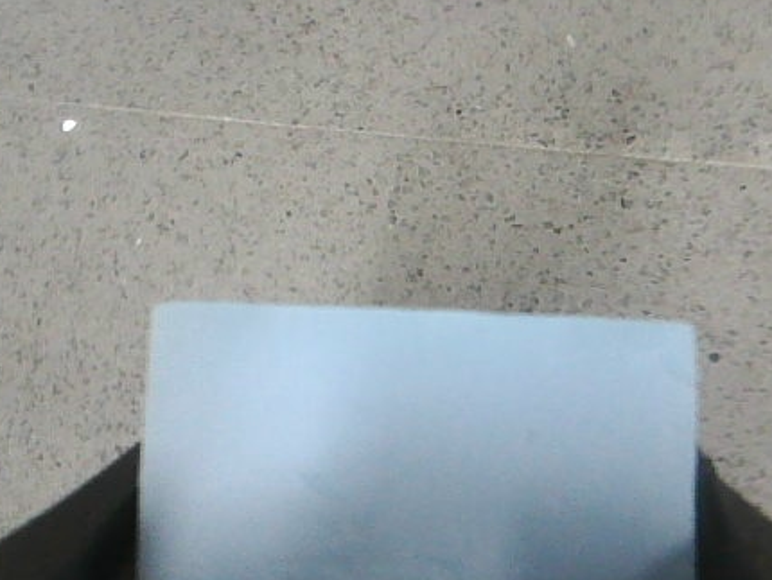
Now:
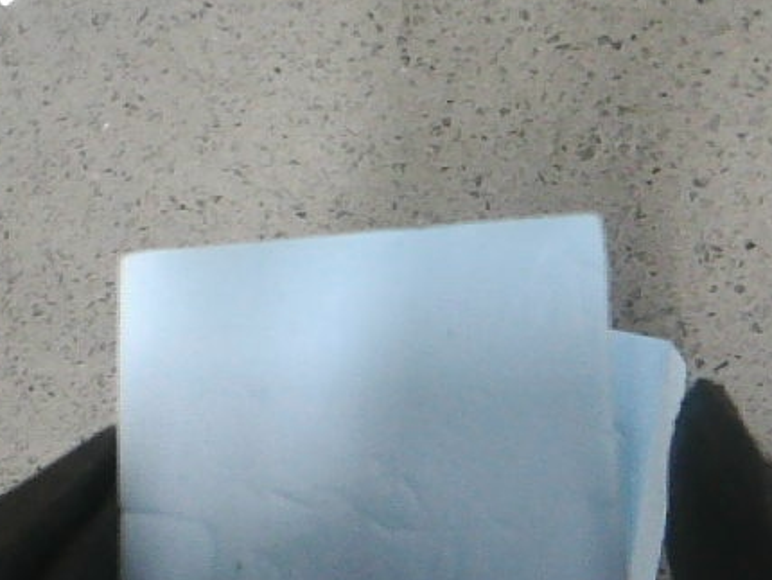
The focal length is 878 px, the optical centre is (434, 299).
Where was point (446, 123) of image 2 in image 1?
[419, 273]
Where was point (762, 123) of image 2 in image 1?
[661, 304]
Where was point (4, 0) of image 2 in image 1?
[66, 126]
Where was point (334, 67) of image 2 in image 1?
[335, 217]
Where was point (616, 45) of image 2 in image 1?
[557, 230]
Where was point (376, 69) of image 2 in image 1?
[368, 223]
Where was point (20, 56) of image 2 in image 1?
[73, 174]
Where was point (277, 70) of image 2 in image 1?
[288, 214]
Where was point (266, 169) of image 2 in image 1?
[269, 293]
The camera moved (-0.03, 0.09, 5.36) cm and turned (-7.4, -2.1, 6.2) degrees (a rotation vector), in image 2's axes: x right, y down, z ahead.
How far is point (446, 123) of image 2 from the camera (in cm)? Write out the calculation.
Match in image 1: (419, 273)
Lens distortion: small
Corrected for the turn = (419, 273) rotated by (7.4, 2.1, -6.2) degrees = (442, 159)
Parallax in y = 159 - 123 = 36 px
Pixels from centre = 159 - 299 = -140 px
Depth = (focal length * move down - pixels from centre * move ahead) / parallax = (878 * 0.09 - (-140) * 5.36) / 36 = (79.02 - (-750.4)) / 36 = 829.42 / 36 = 23.0 cm
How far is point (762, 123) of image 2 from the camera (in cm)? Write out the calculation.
Match in image 1: (661, 304)
Lens distortion: small
Corrected for the turn = (661, 304) rotated by (7.4, 2.1, -6.2) degrees = (691, 163)
Parallax in x = 691 - 762 = -71 px
Pixels from centre = 691 - 434 = 257 px
Depth = (focal length * move right - pixels from centre * move ahead) / parallax = (878 * (-0.03) - 257 * 5.36) / (-71) = (-26.34 - 1377.52) / (-71) = -1403.86 / (-71) = 19.8 cm
